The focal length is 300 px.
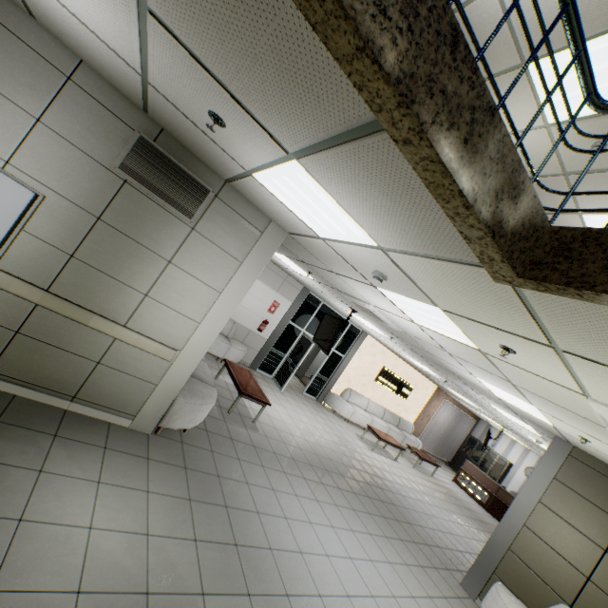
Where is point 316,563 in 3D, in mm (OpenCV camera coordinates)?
(161, 3264, 3818)

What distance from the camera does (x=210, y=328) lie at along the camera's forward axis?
13.3 feet

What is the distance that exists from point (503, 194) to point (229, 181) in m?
3.12

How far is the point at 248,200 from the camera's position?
3.87 meters

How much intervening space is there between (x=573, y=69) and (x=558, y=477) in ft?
20.7

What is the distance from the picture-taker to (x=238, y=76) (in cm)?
152

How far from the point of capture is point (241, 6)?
111 centimetres

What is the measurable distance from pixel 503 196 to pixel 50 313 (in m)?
4.13

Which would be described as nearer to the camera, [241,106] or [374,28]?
[374,28]

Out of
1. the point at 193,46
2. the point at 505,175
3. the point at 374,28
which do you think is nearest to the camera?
the point at 374,28

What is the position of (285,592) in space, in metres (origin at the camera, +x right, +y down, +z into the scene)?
(-0.19, 3.00, 3.16)

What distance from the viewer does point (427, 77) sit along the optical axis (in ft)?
3.10

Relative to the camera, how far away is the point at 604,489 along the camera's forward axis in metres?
4.96

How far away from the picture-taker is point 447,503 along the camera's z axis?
10203 millimetres

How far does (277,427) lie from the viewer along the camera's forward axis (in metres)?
7.01

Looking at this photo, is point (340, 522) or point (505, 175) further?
point (340, 522)

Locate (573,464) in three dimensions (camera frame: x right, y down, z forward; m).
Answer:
(4.76, 2.83, 5.37)

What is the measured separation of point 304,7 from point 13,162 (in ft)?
11.2

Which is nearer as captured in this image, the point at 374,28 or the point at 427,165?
the point at 374,28

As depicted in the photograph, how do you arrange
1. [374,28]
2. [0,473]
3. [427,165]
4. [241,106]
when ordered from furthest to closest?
[0,473]
[241,106]
[427,165]
[374,28]

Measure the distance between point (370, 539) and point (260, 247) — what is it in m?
5.14

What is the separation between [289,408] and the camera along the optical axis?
8891mm

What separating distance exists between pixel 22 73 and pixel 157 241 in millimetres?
1766
